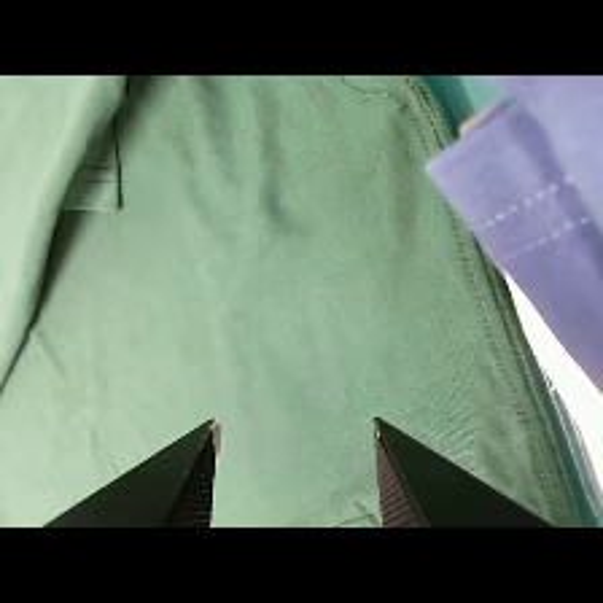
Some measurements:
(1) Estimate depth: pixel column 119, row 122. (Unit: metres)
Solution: I'd say 0.318 m.
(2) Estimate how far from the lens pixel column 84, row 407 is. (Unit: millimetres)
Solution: 448 mm.
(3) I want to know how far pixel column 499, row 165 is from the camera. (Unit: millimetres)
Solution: 94 mm from the camera.
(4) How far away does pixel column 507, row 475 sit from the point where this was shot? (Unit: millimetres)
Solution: It's roughly 231 mm from the lens.
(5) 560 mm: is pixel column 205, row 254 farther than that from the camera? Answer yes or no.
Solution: no
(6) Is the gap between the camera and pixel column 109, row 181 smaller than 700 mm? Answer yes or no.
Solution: yes
